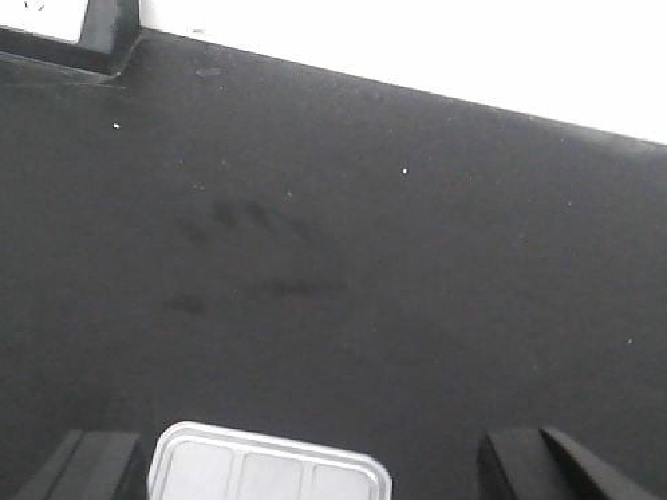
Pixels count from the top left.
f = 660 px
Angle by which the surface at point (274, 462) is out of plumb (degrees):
88
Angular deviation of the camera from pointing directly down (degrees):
43
